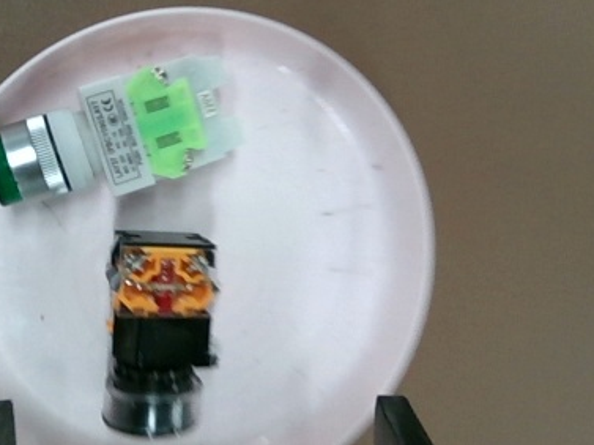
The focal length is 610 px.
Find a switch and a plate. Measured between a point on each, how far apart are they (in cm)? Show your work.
Switch: pixel (161, 325), depth: about 20.2 cm
Plate: pixel (337, 269), depth: about 24.8 cm
Gap in the image plane: about 6.7 cm
Depth gap = 24.8 - 20.2 = 4.6 cm
Straight-line distance = sqrt(gap in the image plane^2 + depth gap^2) = sqrt(6.7^2 + 4.6^2) = 8.1 cm
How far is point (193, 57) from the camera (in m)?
0.210
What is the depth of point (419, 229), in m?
0.241
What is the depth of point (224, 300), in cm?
23.6
